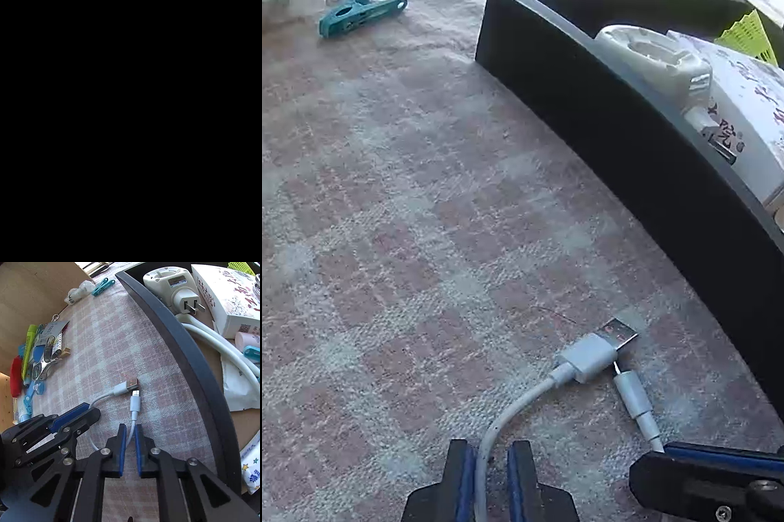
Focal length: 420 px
The z-distance from the camera to point (697, 119) is 17.3 cm.
The camera's distance to the black tray at (635, 150) is greater than its distance to point (356, 502) by 6.3 cm.
From the lens, point (262, 122) is about 16.1 cm away.
From where the picture was taken, point (417, 403) is about 12.3 cm away.
Point (369, 62) and point (482, 485) differ in depth, and the closer of them is point (482, 485).
Measured from the camera, point (635, 346) is 15.3 cm away.
Point (356, 502) lies at a distance from the black tray at (635, 150) of about 16.4 cm.
The straight-line distance between point (417, 403) and point (635, 346) is 8.3 cm.
